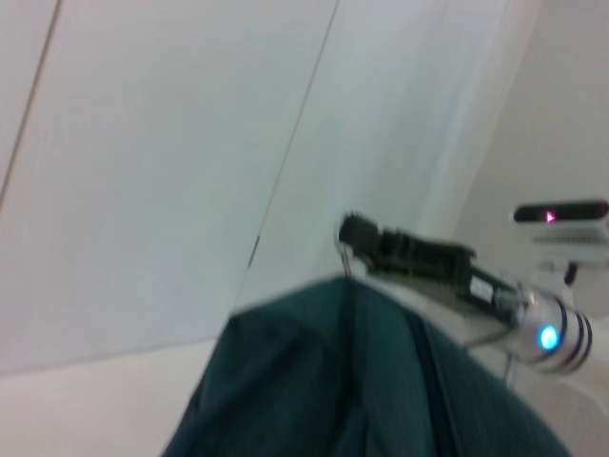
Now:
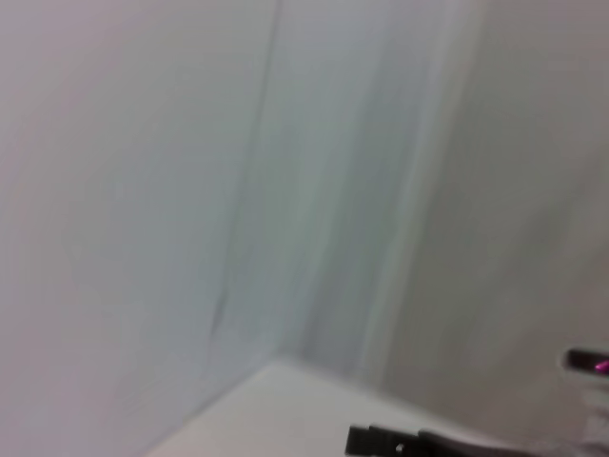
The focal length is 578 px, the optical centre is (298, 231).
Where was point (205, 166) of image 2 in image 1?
[277, 88]
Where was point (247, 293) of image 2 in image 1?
[286, 232]
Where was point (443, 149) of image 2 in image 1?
[473, 193]
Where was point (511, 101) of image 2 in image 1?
[541, 157]
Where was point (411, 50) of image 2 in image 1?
[456, 80]
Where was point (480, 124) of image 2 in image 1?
[510, 174]
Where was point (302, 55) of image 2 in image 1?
[366, 33]
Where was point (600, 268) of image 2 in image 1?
out of view
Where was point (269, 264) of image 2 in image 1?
[308, 215]
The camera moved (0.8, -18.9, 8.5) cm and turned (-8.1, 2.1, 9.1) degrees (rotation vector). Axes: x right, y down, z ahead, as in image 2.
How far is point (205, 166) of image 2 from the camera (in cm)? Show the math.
Match in image 1: (277, 88)
Lens distortion: small
Corrected for the turn = (277, 88) rotated by (8.1, -2.1, -9.1) degrees = (224, 5)
Shift in y = 5 − 166 = -161 px
Pixels from centre = 5 − 231 = -226 px
Depth = (focal length × move down − pixels from centre × move ahead) ÷ shift = (578 × (-18.9) − (-226) × 8.5) ÷ (-161) = (-10924.2 − (-1921)) ÷ (-161) = -9003.2 ÷ (-161) = 55.9 cm
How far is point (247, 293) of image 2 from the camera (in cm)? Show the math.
Match in image 1: (286, 232)
Lens distortion: small
Corrected for the turn = (286, 232) rotated by (8.1, -2.1, -9.1) degrees = (258, 154)
Shift in y = 154 − 293 = -139 px
Pixels from centre = 154 − 231 = -77 px
Depth = (focal length × move down − pixels from centre × move ahead) ÷ shift = (578 × (-18.9) − (-77) × 8.5) ÷ (-139) = (-10924.2 − (-654.5)) ÷ (-139) = -10269.7 ÷ (-139) = 73.9 cm
